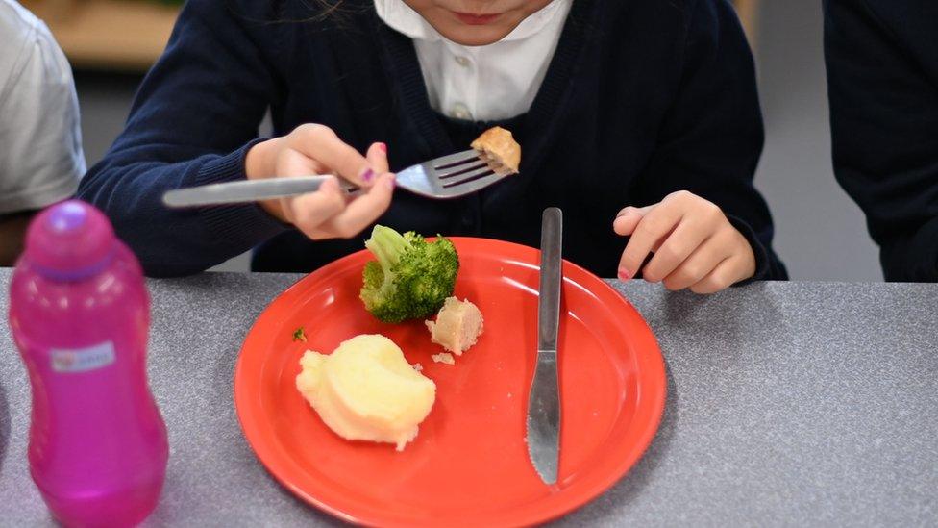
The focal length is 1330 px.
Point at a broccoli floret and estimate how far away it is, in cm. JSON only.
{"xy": [407, 275], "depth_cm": 78.5}
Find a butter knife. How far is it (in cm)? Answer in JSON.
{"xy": [547, 355], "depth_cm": 77.8}
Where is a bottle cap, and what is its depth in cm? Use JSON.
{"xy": [70, 241], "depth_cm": 58.7}
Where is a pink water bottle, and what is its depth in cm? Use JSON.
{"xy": [87, 370], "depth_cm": 61.9}
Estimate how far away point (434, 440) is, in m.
0.738
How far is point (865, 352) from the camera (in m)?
0.798
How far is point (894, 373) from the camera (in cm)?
78.3
